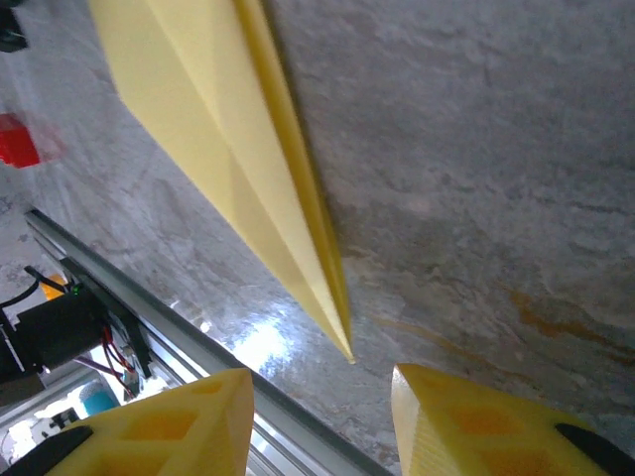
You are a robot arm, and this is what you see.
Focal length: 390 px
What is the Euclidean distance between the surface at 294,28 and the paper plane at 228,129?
1.5 in

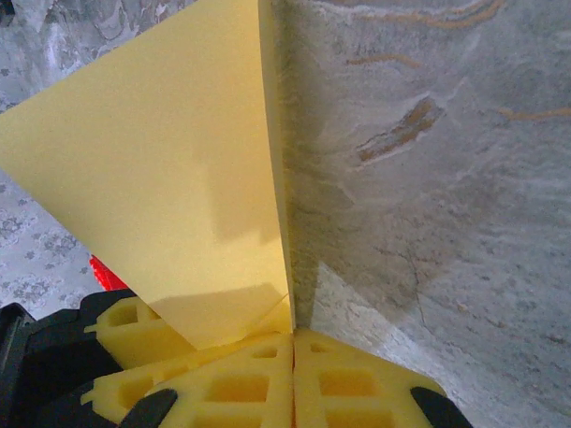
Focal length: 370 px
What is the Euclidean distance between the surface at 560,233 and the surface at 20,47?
22.4 in

